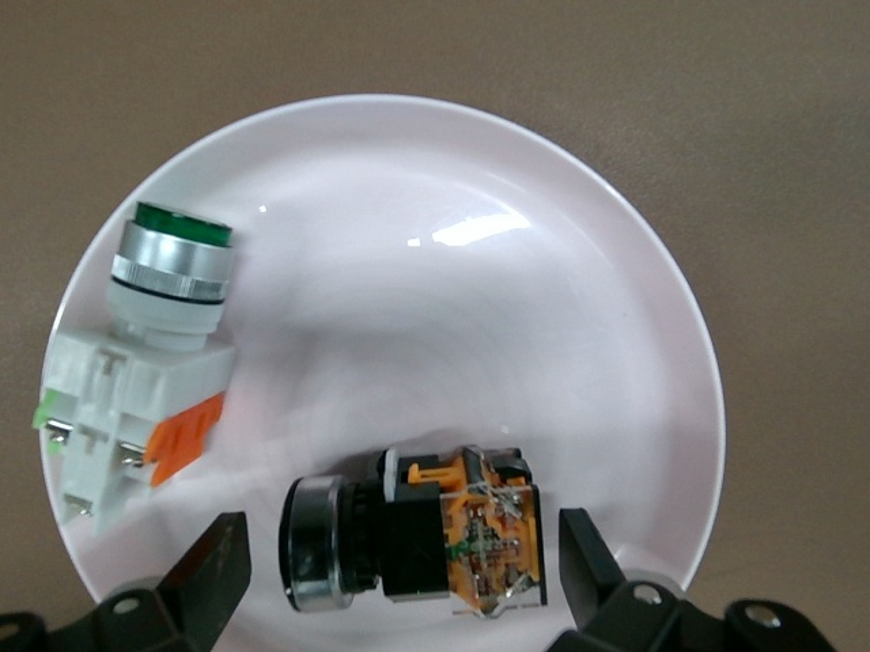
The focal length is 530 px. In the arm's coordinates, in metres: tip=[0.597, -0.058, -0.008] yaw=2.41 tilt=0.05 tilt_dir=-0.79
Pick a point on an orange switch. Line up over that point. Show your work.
Orange switch: pixel (422, 537)
Spot straight below the gripper: (403, 519)
Gap right in the picture ≈ 0.008 m
Gap up in the picture ≈ 0.010 m, after correcting for the viewing angle (in raw pixels, the point is below the landing spot)
Picture right, in the arm's axes = (cos(yaw), sin(yaw)) = (cos(2.41), sin(2.41)) = (-0.744, 0.668)
Picture up, in the arm's axes = (-sin(yaw), cos(yaw)) = (-0.668, -0.744)
Move = gap right × picture right + gap up × picture up = 0.008 × (-0.744, 0.668) + 0.010 × (-0.668, -0.744) = (-0.013, -0.002) m
New position = tip + move = (0.597, -0.058) + (-0.013, -0.002) = (0.584, -0.060) m
Length of the move = √((-0.013)² + (-0.002)²) = 0.013 m
Already lined up (within 0.02 m)? 0.013 < 0.02, so yes
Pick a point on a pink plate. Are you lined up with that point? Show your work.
Pink plate: pixel (639, 258)
Spot straight below the gripper: (403, 519)
Gap right in the picture ≈ 0.064 m
Gap up in the picture ≈ 0.079 m
Picture right, in the arm's axes = (cos(yaw), sin(yaw)) = (cos(2.41), sin(2.41)) = (-0.744, 0.668)
Picture up, in the arm's axes = (-sin(yaw), cos(yaw)) = (-0.668, -0.744)
Move = gap right × picture right + gap up × picture up = 0.064 × (-0.744, 0.668) + 0.079 × (-0.668, -0.744) = (-0.100, -0.016) m
New position = tip + move = (0.597, -0.058) + (-0.100, -0.016) = (0.497, -0.074) m
Length of the move = √((-0.100)² + (-0.016)²) = 0.101 m
Lined up (within 0.02 m)? 0.101 ≥ 0.02, so no
